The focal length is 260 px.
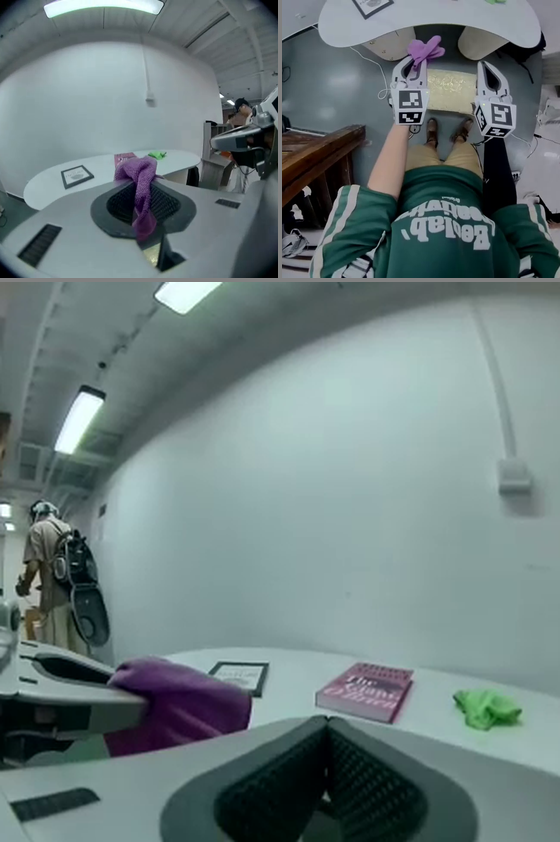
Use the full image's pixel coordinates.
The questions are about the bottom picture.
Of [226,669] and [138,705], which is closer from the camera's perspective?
[138,705]

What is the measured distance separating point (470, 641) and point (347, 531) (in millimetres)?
524

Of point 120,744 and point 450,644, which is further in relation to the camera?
point 450,644

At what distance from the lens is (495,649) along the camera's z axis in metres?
0.53

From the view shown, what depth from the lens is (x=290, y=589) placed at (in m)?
1.00

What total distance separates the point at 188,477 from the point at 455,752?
1.75 meters

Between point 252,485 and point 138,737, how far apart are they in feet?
3.73

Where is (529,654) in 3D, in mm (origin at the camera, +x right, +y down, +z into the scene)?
(649, 230, 464)

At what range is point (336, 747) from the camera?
85 millimetres

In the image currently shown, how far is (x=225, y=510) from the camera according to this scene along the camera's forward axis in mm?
1309

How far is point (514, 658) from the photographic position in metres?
0.49

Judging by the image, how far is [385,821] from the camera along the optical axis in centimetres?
5.2

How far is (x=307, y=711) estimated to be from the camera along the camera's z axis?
17.16 inches

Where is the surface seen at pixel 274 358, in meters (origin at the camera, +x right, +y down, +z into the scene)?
(-0.061, -1.064, 1.222)

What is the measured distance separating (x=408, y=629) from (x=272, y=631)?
0.54 m

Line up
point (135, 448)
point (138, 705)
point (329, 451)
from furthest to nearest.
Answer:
point (135, 448), point (329, 451), point (138, 705)

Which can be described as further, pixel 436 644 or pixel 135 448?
pixel 135 448

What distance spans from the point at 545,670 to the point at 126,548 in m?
2.75

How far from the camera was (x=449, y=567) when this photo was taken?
0.64 metres

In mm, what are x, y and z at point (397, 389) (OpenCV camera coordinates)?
(385, -622, 789)

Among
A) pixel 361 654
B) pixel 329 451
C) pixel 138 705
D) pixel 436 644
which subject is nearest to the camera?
pixel 138 705

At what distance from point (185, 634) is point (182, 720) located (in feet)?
4.68

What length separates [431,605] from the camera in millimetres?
661
